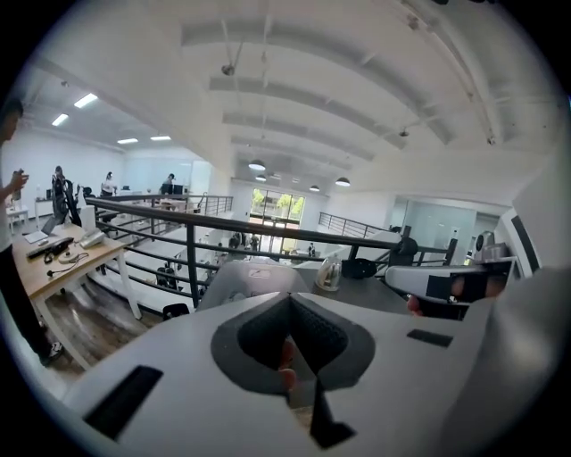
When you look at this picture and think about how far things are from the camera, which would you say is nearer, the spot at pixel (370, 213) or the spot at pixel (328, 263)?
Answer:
The spot at pixel (328, 263)
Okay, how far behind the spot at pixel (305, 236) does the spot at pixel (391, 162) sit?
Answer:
2.79 m
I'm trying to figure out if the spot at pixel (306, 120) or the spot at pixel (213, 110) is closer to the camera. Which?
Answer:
The spot at pixel (213, 110)
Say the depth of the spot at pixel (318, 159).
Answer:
5.47 m
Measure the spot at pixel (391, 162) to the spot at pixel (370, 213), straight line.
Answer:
2.07 m
